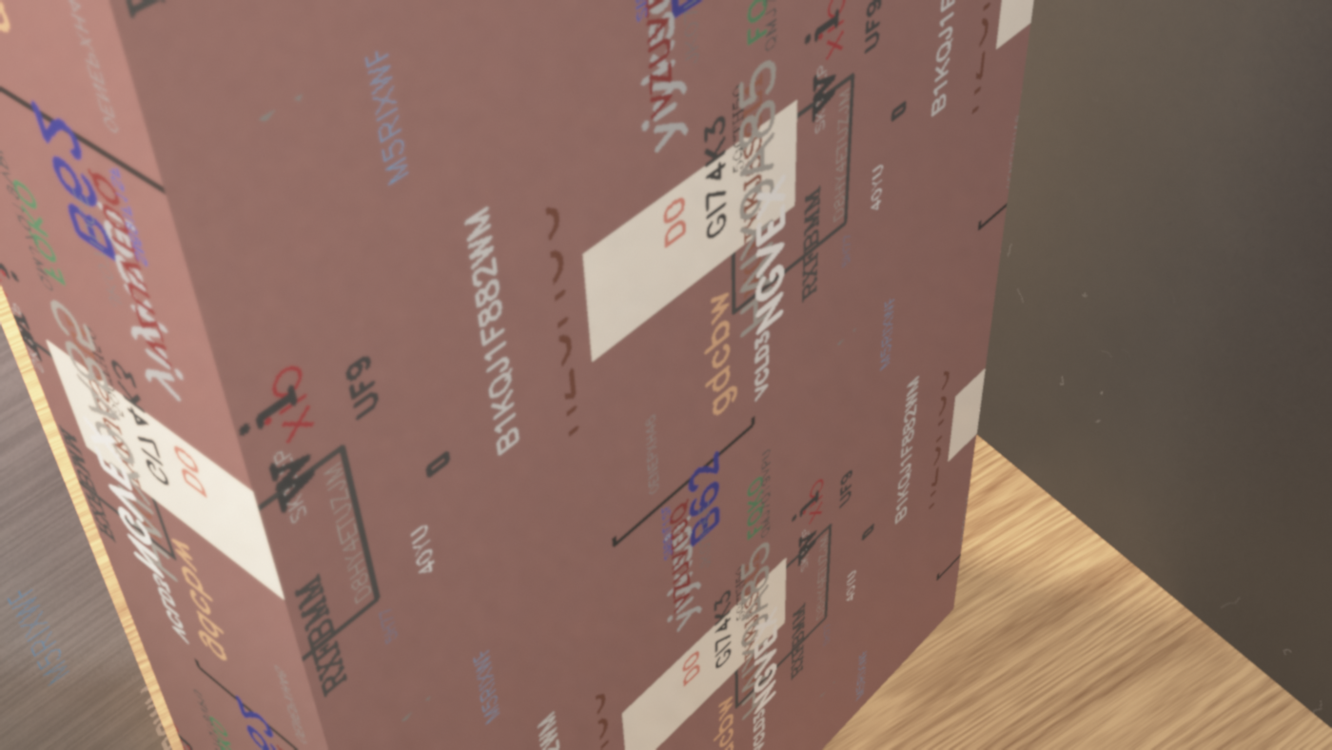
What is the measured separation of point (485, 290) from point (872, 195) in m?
0.10

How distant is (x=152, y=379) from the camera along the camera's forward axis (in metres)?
0.22

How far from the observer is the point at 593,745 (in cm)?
32.5

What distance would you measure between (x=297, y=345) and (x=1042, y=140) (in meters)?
0.26

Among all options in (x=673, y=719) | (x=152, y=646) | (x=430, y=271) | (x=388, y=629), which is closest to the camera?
(x=430, y=271)

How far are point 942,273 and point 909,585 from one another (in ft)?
0.33

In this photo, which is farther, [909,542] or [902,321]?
[909,542]

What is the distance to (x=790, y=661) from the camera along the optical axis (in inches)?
15.09

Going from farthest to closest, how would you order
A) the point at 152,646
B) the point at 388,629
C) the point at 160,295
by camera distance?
the point at 152,646, the point at 388,629, the point at 160,295

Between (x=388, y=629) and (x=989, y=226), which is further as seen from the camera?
(x=989, y=226)

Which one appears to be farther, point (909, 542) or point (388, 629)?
point (909, 542)

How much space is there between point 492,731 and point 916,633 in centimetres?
17.8

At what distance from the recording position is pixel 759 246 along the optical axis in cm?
28.9

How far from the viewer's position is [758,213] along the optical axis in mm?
284

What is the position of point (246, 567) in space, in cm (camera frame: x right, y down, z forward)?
(-5.8, 2.7, 23.5)

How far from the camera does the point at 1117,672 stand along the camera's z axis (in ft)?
1.45

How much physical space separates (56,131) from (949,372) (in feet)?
0.75

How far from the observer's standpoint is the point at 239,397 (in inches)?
8.16

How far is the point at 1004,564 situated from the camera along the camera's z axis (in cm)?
46.9

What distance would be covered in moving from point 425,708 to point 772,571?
10.2 cm

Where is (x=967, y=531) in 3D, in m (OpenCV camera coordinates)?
(0.085, 0.044, 0.478)

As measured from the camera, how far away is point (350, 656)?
0.25 m

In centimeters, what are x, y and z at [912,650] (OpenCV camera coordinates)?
(6.5, 7.3, 44.6)
